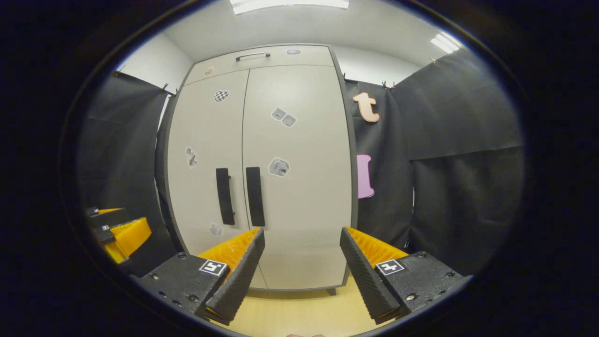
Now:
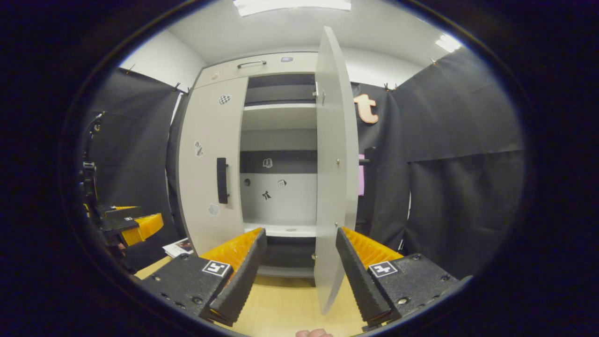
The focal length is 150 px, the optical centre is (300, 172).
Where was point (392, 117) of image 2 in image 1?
[392, 115]
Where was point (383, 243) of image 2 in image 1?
[388, 242]
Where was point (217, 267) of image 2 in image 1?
on the gripper
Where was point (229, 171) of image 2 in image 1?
[232, 183]
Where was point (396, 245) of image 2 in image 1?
[402, 243]
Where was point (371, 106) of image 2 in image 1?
[372, 105]
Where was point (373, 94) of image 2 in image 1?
[373, 92]
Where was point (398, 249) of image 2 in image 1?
[404, 247]
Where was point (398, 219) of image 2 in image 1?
[402, 218]
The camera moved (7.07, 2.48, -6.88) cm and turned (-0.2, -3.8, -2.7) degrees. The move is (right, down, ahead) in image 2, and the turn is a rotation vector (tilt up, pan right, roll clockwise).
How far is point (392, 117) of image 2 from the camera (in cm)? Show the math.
Same point in image 1: (392, 115)
Lens distortion: too large to triangulate
Estimated depth ≈ 93.5 cm
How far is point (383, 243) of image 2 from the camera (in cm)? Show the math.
Same point in image 1: (388, 242)
Lens distortion: too large to triangulate
Estimated depth ≈ 95.5 cm
